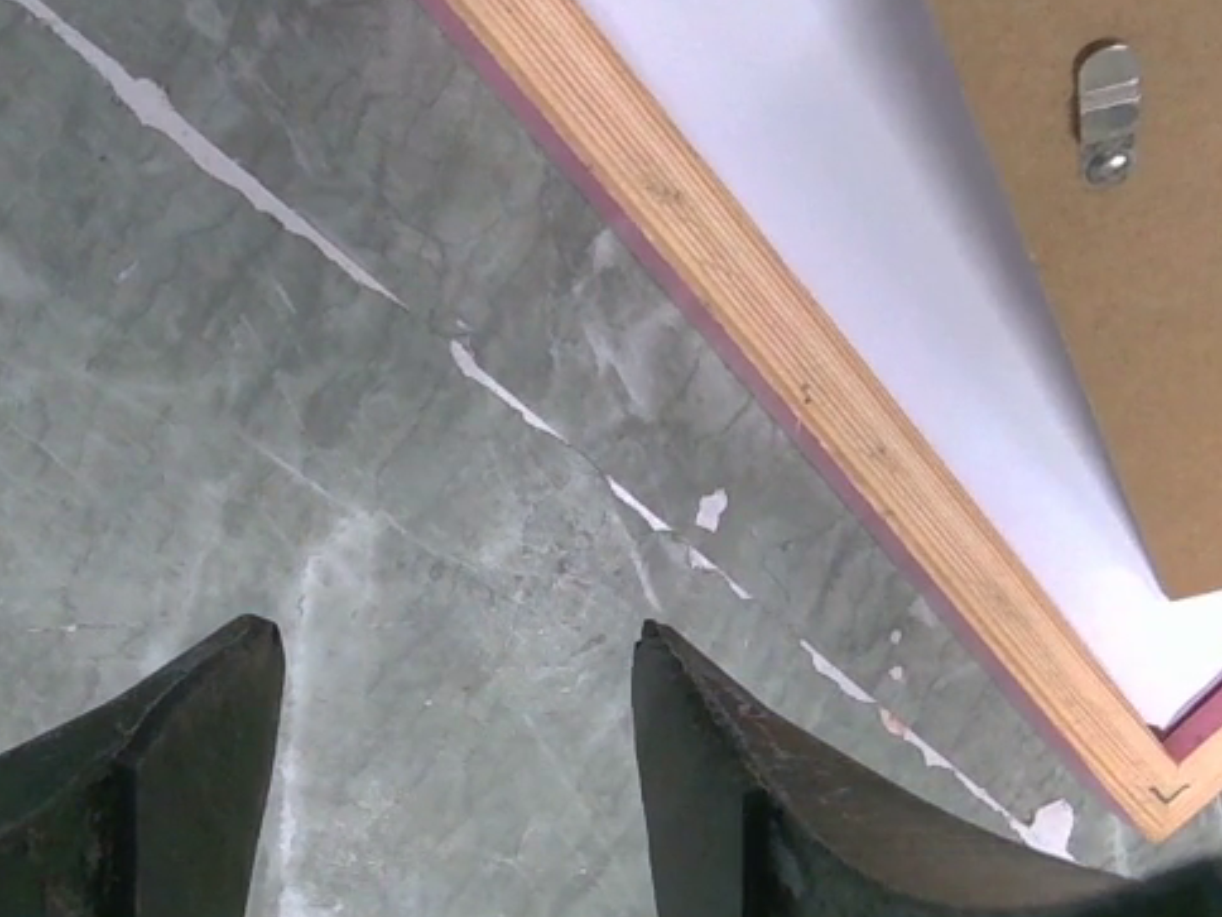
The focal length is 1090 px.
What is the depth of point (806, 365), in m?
0.20
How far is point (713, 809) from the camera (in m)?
0.10
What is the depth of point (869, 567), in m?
0.23
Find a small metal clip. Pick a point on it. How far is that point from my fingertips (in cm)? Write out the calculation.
Where the fingertips would meet: pixel (452, 640), depth ≈ 14.9 cm
Small metal clip: pixel (1104, 69), depth ≈ 15.6 cm
Forward = object depth − fingertip depth = 15.6 − 14.9 = 0.7 cm
Right of the fingertips ≈ 9.4 cm
Down from the fingertips ≈ -8.2 cm
Total distance = √(forward² + right² + down²) = √(0.7² + 9.4² + (-8.2)²) = 12.5 cm
